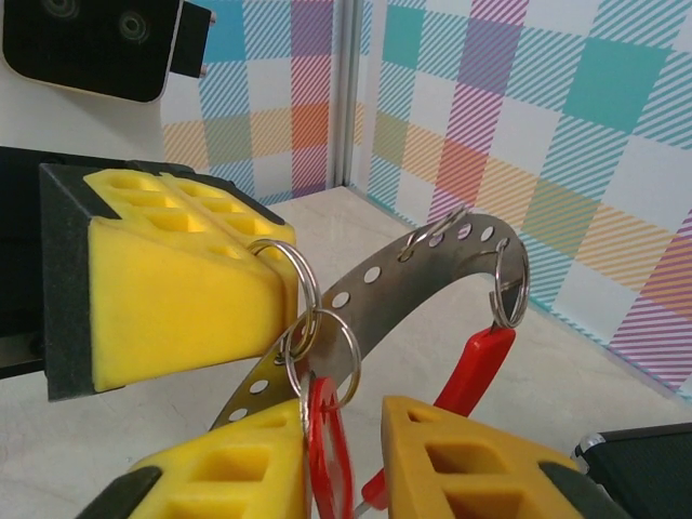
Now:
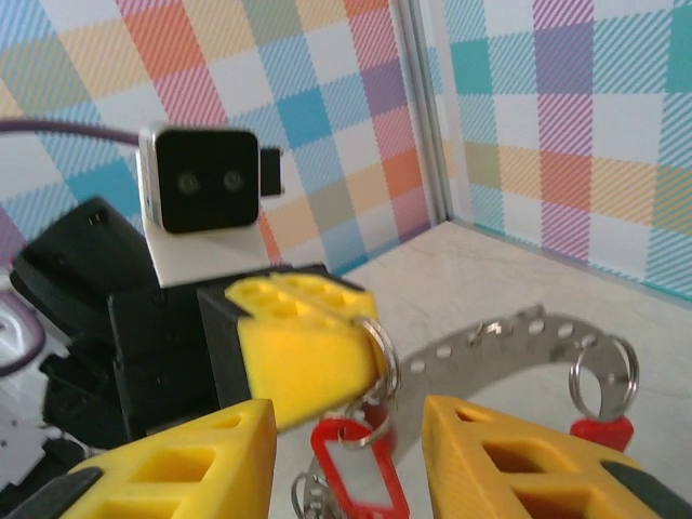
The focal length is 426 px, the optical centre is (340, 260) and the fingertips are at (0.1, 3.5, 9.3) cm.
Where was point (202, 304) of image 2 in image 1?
[45, 185]
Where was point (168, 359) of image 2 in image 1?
out of view
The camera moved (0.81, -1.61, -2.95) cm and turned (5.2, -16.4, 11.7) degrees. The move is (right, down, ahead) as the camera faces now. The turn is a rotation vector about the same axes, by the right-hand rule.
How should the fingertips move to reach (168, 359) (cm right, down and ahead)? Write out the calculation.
In image 1: out of view, so can't triangulate
Depth by eye ≈ 15.9 cm
Right of the camera = (x - centre x) * depth / focal length = (168 - 340) * 15.9 / 426 = -6.4 cm
Down from the camera = (y - centre y) * depth / focal length = (359 - 260) * 15.9 / 426 = 3.7 cm
From the fingertips = (right, down, depth) - fingertips = (-6.4, 3.7, 15.9) - (0.1, 3.5, 9.3) = (-6.5, 0.2, 6.6) cm
Between the fingers? no
